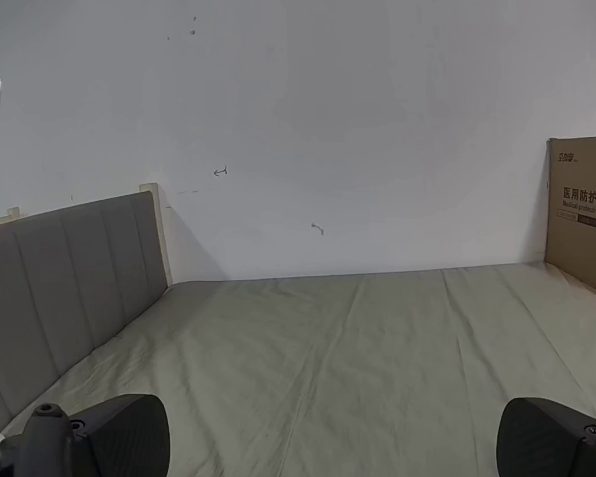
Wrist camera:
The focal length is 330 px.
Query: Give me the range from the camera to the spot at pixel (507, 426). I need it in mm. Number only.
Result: 76
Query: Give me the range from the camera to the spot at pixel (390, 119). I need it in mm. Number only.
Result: 1047
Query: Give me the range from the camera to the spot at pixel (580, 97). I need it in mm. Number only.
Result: 920
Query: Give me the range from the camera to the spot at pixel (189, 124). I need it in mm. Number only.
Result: 1113
